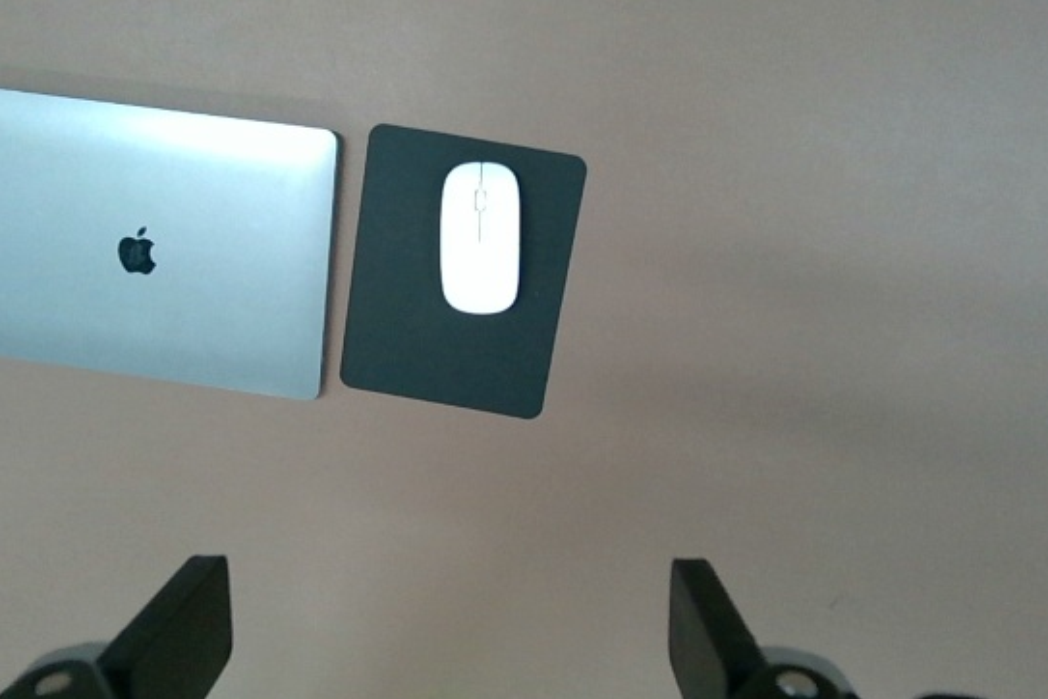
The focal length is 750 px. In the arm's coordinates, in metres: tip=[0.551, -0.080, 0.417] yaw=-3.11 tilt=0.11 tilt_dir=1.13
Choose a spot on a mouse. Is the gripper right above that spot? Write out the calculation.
Mouse: pixel (479, 221)
Where the gripper would land: (510, 297)
Gap right in the image ≈ -0.020 m
Gap up in the image ≈ 0.058 m
Image right, in the arm's axes = (cos(yaw), sin(yaw)) = (cos(-3.11), sin(-3.11)) = (-1.000, -0.032)
Image up, in the arm's axes = (-sin(yaw), cos(yaw)) = (0.032, -1.000)
Move = gap right * image right + gap up * image up = -0.020 * (-1.000, -0.032) + 0.058 * (0.032, -1.000) = (0.022, -0.057) m
Goal = tip + move = (0.551, -0.080) + (0.022, -0.057) = (0.573, -0.137) m
Length of the move = sqrt(0.022^2 + (-0.057)^2) = 0.061 m
Lined up (within 0.02 m)? 0.061 >= 0.02, so no
